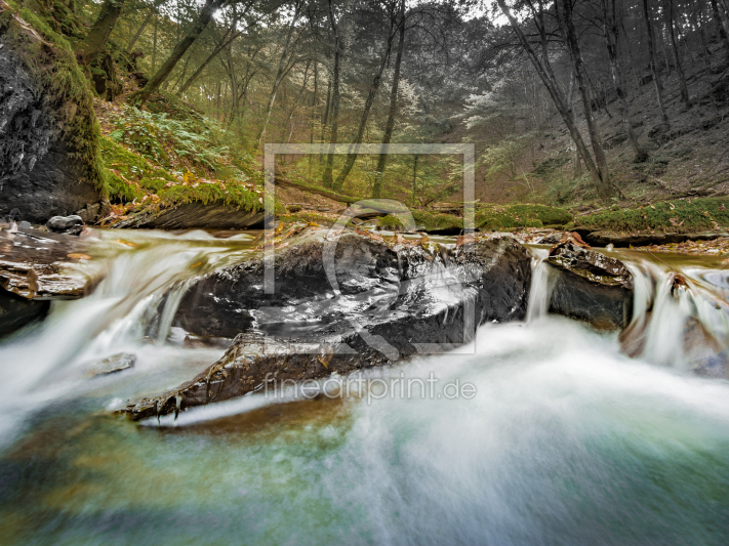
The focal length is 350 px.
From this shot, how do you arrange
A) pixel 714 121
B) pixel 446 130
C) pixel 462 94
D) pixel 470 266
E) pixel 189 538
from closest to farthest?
pixel 189 538 → pixel 470 266 → pixel 714 121 → pixel 462 94 → pixel 446 130

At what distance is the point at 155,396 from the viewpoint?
2778mm

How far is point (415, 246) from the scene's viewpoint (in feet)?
14.3

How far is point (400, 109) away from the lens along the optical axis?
1613cm

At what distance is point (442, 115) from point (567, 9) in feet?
78.4

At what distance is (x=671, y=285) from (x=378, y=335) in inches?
141

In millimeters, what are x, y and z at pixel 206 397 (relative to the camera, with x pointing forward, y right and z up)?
(2766, -1252, -994)

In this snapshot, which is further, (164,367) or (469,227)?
(469,227)

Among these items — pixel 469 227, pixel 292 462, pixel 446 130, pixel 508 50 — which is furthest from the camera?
pixel 446 130

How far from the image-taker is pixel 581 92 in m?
9.94

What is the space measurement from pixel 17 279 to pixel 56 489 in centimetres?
259

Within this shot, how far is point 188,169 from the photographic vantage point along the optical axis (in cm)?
852

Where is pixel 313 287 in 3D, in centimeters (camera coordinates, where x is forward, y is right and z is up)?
(394, -58, -16)

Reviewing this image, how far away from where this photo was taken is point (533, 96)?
91.6 ft

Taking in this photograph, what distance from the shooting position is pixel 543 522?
2030mm

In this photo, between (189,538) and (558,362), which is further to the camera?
(558,362)

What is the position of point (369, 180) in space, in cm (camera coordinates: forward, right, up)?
(1561, 25, 417)

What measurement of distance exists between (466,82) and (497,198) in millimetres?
8113

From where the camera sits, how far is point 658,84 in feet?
58.3

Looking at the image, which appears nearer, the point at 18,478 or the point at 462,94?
the point at 18,478

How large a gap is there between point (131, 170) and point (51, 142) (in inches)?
65.1

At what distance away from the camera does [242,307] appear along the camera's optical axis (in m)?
3.80

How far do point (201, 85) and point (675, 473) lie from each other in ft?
81.2
